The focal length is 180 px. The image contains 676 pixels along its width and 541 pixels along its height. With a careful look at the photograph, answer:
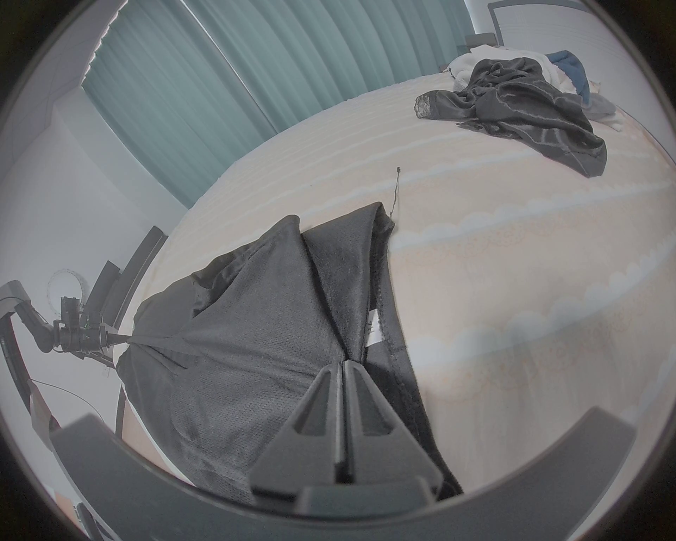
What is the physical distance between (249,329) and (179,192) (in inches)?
107.26

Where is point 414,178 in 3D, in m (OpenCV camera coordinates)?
(0.076, -0.091, 0.161)

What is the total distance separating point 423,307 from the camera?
0.319 ft

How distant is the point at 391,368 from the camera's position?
0.277 feet

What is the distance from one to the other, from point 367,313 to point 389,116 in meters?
0.426

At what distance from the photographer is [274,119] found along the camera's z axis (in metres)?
1.170

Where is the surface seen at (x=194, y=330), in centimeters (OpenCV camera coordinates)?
(-14.6, 6.1, 15.2)

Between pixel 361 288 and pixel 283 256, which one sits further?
pixel 283 256

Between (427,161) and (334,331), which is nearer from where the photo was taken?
(334,331)

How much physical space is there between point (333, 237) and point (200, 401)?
0.166m

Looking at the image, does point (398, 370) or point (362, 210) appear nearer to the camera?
point (398, 370)

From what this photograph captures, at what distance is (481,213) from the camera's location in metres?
0.110

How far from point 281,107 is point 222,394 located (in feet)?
5.628

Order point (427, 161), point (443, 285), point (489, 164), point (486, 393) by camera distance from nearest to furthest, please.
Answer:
1. point (486, 393)
2. point (443, 285)
3. point (489, 164)
4. point (427, 161)

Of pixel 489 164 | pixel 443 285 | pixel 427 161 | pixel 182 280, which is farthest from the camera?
pixel 182 280

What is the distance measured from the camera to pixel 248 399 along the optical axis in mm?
94

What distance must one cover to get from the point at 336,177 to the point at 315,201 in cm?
4.9

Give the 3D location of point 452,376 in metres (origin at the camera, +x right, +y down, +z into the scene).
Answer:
(0.055, 0.051, 0.071)

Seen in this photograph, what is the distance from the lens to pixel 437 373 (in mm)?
75

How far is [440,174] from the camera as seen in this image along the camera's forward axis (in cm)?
15.0

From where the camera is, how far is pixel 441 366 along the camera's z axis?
76mm

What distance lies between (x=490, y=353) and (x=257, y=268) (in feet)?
0.596

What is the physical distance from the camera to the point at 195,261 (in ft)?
0.981
